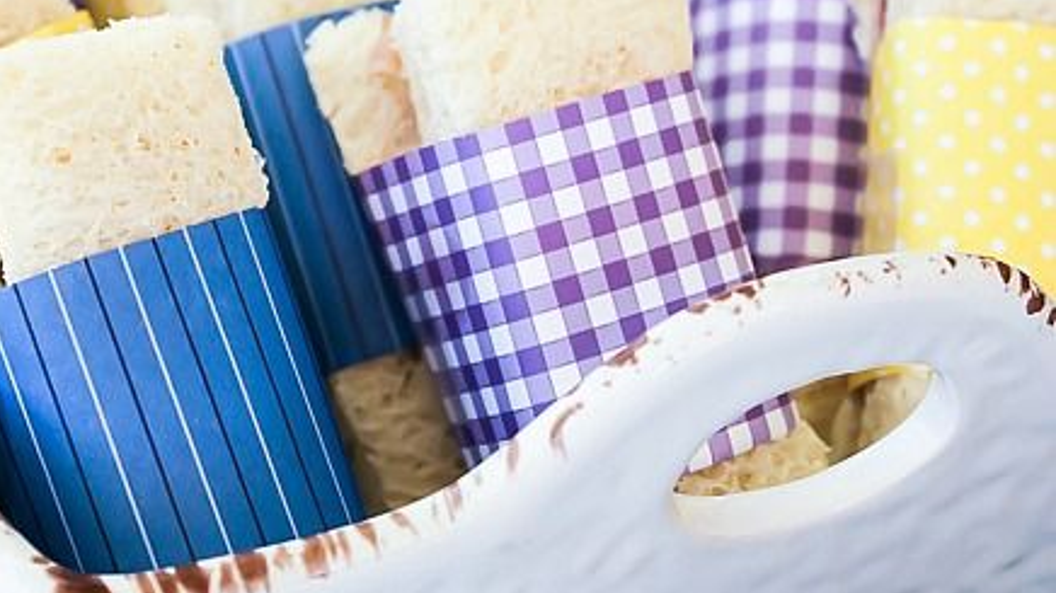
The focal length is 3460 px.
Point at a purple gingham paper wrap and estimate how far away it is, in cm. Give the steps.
Location: (563, 250)
Opposite edges: (408, 308), (727, 192)
Size in the image = sqrt((727 - 408)**2 + (308 - 192)**2) = 339 px
Physical size ~ 5.1 cm
Depth = focal length * physical size / size in the image = 3460 * 5.1 / 339 = 52.1 cm
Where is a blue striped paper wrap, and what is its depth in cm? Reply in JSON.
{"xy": [146, 402], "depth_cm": 50.2}
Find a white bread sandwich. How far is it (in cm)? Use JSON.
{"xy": [102, 139], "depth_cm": 50.4}
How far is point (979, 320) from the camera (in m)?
0.494
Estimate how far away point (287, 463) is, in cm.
51.0
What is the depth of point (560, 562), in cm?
48.8
